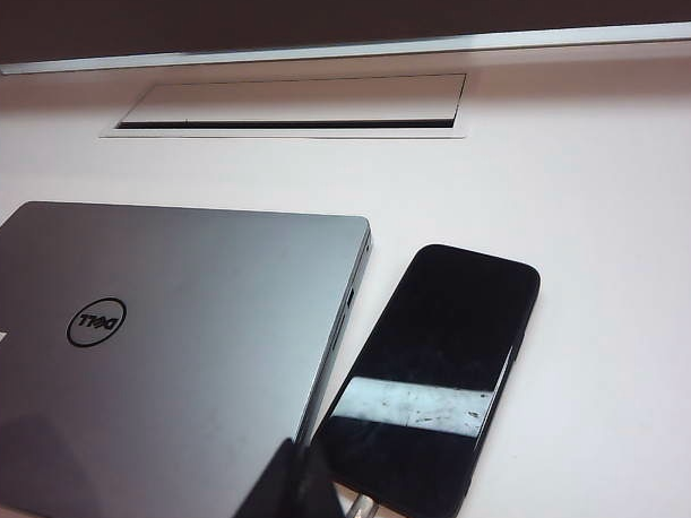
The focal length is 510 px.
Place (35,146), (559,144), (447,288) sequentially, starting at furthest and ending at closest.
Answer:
(35,146) > (559,144) > (447,288)

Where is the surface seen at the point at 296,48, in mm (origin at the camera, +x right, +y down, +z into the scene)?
(-57, -246, 605)

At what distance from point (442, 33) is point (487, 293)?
1.108 feet

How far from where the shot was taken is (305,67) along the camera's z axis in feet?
1.956

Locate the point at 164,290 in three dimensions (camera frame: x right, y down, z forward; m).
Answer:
(-0.124, 0.021, 0.356)

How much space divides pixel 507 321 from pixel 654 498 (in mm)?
108

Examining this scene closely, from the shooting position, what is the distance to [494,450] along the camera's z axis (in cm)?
25.6

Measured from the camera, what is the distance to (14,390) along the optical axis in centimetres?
31.8

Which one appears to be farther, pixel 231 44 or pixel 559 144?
pixel 231 44

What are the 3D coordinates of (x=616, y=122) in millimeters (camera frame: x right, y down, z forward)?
(220, -110, 417)

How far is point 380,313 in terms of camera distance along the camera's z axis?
0.330 metres

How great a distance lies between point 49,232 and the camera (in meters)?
0.429

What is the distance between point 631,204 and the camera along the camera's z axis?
0.353 metres

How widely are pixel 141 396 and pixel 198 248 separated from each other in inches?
4.71

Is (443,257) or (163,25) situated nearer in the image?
(443,257)

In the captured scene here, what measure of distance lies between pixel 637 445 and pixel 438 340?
0.355 ft

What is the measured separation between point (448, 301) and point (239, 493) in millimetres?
157

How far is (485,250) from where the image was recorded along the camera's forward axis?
0.349m

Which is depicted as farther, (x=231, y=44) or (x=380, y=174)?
(x=231, y=44)

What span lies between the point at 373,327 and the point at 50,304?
0.232m

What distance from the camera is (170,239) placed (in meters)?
0.393

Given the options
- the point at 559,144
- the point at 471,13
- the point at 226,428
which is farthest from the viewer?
the point at 471,13

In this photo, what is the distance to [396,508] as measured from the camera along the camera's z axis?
24.1cm
